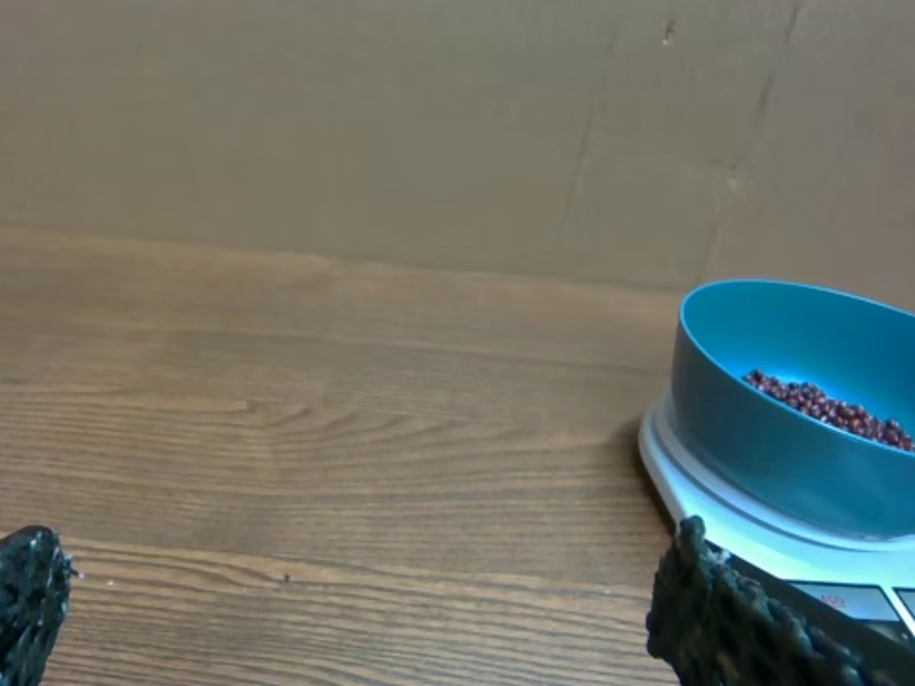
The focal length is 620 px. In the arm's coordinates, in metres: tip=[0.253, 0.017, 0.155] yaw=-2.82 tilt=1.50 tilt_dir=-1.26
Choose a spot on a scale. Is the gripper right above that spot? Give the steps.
Scale: at (900, 581)
Going straight down, the gripper lands: below the picture
Gap right in the picture ≈ 0.262 m
Gap up in the picture ≈ 0.127 m
Picture right, in the arm's axes = (cos(yaw), sin(yaw)) = (cos(-2.82), sin(-2.82)) = (-0.949, -0.316)
Picture up, in the arm's axes = (-sin(yaw), cos(yaw)) = (0.316, -0.949)
Move = gap right · picture right + gap up · picture up = 0.262 · (-0.949, -0.316) + 0.127 · (0.316, -0.949) = (-0.209, -0.203) m
New position = tip + move = (0.253, 0.017) + (-0.209, -0.203) = (0.044, -0.186) m
Distance to move = √((-0.209)² + (-0.203)²) = 0.291 m
Lined up (within 0.02 m)? 0.291 ≥ 0.02, so no
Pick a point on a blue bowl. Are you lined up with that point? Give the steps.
Blue bowl: at (824, 339)
Going straight down, the gripper lands: below the picture
Gap right in the picture ≈ 0.286 m
Gap up in the picture ≈ 0.260 m
Picture right, in the arm's axes = (cos(yaw), sin(yaw)) = (cos(-2.82), sin(-2.82)) = (-0.949, -0.316)
Picture up, in the arm's axes = (-sin(yaw), cos(yaw)) = (0.316, -0.949)
Move = gap right · picture right + gap up · picture up = 0.286 · (-0.949, -0.316) + 0.260 · (0.316, -0.949) = (-0.189, -0.337) m
New position = tip + move = (0.253, 0.017) + (-0.189, -0.337) = (0.064, -0.320) m
Distance to move = √((-0.189)² + (-0.337)²) = 0.386 m
Lined up (within 0.02 m)? 0.386 ≥ 0.02, so no
